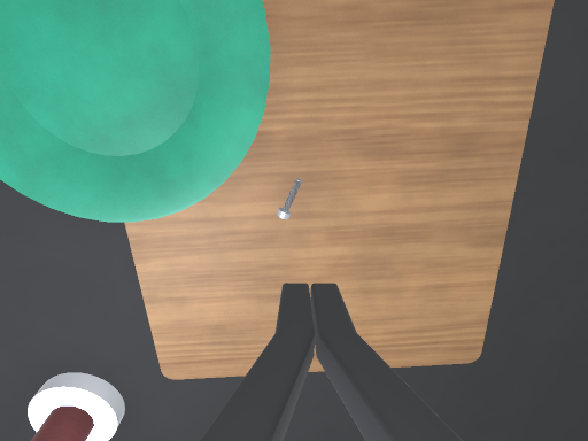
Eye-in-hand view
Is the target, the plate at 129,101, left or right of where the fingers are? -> left
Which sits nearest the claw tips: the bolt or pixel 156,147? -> the bolt
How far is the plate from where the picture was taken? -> 9.9 in
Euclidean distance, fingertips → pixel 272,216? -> 7.0 in
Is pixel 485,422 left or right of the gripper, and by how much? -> right: 8.8 in
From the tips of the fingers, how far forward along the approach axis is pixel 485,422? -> 6.9 in
